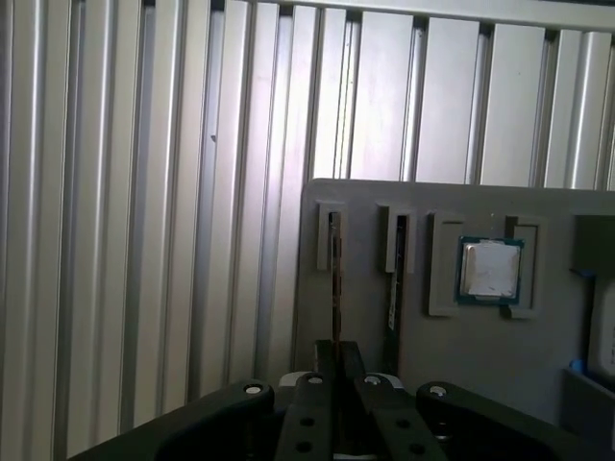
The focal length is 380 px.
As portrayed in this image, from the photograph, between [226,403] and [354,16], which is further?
[354,16]

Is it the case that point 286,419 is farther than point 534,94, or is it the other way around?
point 534,94

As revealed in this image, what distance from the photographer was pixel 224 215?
223 millimetres

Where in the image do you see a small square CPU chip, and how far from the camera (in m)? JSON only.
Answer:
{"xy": [491, 269], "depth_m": 0.208}

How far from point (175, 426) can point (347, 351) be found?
0.075 m

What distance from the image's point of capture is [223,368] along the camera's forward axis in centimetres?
22.9

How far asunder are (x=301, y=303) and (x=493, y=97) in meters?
0.166

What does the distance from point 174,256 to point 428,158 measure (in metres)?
0.160

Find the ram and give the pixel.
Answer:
[333, 288]

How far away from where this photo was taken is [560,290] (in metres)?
0.221

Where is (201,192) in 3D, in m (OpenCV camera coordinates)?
(-0.063, -0.025, 0.223)

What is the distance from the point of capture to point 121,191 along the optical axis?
221mm

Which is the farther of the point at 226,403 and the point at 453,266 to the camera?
the point at 453,266

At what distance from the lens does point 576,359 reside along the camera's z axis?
224 mm

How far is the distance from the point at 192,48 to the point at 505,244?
0.209 meters

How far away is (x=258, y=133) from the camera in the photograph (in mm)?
221

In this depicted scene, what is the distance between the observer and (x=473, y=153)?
0.734 feet

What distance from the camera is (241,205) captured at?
0.223 m

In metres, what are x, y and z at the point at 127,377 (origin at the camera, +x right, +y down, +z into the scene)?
(-0.110, 0.087, 0.228)
